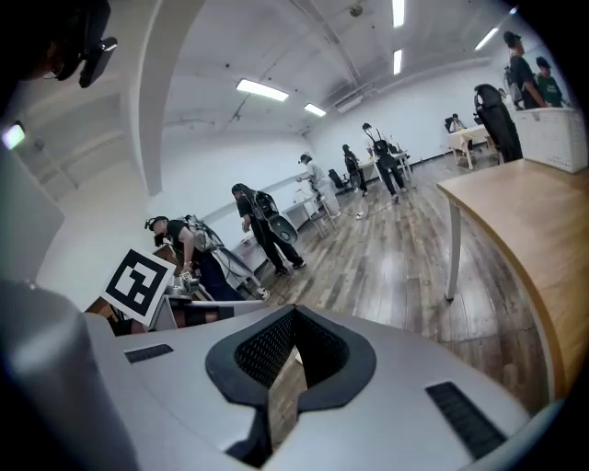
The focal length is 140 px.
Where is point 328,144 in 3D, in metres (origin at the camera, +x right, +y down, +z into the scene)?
(1.230, -3.477, 4.646)

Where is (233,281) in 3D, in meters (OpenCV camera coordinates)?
(-1.137, 0.815, 2.354)

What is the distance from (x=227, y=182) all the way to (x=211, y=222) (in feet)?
2.82

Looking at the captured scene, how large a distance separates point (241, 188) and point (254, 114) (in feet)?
7.82

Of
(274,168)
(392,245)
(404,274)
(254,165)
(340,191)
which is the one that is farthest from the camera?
(340,191)

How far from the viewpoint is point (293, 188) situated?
12.785ft

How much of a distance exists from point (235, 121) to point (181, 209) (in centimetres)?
221.8

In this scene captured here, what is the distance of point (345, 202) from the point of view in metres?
3.89

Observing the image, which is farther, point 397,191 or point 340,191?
point 340,191

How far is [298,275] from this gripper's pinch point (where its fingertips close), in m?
1.84

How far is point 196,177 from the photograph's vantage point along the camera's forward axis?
2021 mm

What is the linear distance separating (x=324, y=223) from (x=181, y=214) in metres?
2.84

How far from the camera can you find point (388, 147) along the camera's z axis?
1991mm

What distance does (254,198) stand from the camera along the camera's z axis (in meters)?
1.65

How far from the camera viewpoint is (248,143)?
2912 mm

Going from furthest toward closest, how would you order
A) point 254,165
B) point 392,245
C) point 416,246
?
point 254,165 > point 392,245 > point 416,246

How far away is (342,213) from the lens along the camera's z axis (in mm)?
3197

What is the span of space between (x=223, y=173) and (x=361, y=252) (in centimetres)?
276.2

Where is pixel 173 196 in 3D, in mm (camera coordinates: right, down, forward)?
(-1914, -630, 1723)

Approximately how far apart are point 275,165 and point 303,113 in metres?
2.05

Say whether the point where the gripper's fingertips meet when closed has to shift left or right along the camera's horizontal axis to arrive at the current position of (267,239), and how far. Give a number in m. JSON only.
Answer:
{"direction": "left", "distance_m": 0.380}

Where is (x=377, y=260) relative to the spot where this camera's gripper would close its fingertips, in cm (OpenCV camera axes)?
(86.1, 20.0, 120.8)

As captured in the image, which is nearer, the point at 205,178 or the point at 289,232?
the point at 289,232

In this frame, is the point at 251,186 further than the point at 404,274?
Yes

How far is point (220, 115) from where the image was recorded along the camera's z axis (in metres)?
1.95

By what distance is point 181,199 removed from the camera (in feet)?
5.98

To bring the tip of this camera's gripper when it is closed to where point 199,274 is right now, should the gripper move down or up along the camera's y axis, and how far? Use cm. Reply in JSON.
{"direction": "down", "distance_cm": 28.2}
